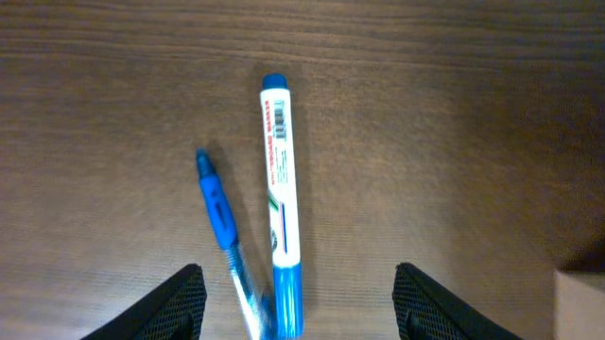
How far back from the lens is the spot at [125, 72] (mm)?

184 mm

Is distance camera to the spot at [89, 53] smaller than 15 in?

yes

